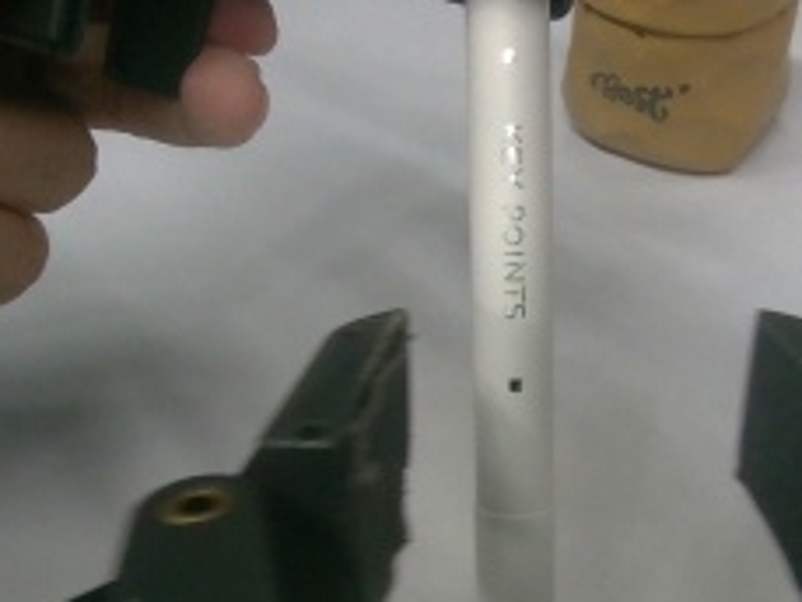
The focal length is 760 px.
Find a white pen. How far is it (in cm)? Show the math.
Position in the image: (506, 8)
Edges: (476, 327), (553, 326)
Size in the image = √((553 − 476)² + (327 − 326)²) = 77 px
Actual size ≈ 1.2 cm
Depth = focal length × actual size ÷ size in the image = 760 × 1.2 ÷ 77 = 11.8 cm
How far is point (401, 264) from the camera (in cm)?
27.4
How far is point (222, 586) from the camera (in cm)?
5.7
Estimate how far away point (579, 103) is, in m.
0.29
